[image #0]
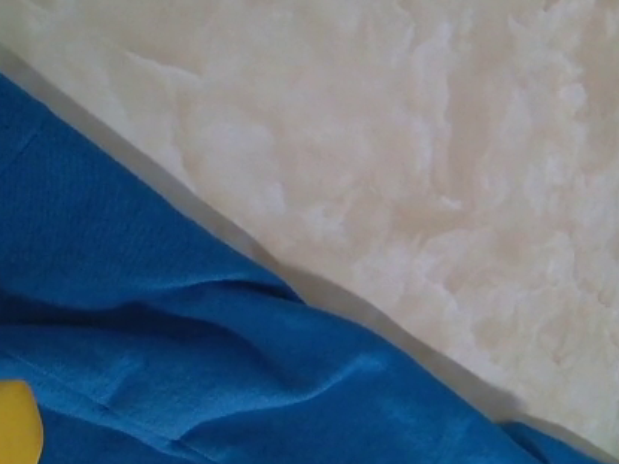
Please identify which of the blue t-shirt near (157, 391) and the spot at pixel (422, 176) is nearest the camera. the blue t-shirt near (157, 391)
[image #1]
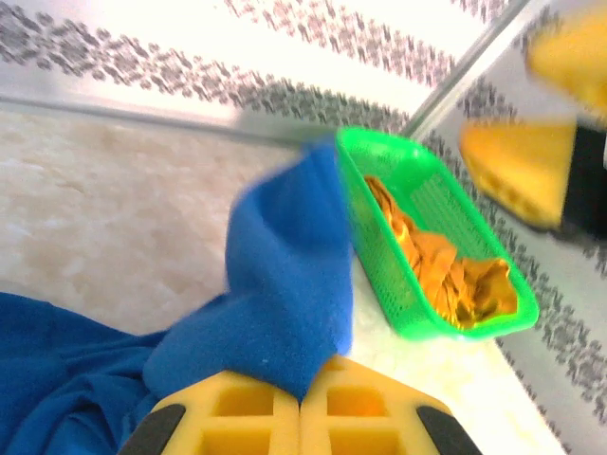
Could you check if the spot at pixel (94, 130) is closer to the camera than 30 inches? yes
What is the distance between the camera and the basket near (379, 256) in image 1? approx. 20.4 inches
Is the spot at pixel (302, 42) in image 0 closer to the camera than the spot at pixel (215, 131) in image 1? yes
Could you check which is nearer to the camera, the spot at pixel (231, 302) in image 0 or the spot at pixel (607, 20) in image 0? the spot at pixel (231, 302) in image 0
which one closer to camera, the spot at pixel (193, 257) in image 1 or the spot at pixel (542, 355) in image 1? the spot at pixel (193, 257) in image 1
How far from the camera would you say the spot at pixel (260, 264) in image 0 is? approx. 7.5 inches
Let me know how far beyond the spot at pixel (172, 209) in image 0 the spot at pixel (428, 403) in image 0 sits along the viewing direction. approx. 3.0 inches
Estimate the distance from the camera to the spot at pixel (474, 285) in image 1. approx. 23.6 inches
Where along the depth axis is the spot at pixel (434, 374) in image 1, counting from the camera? approx. 20.1 inches
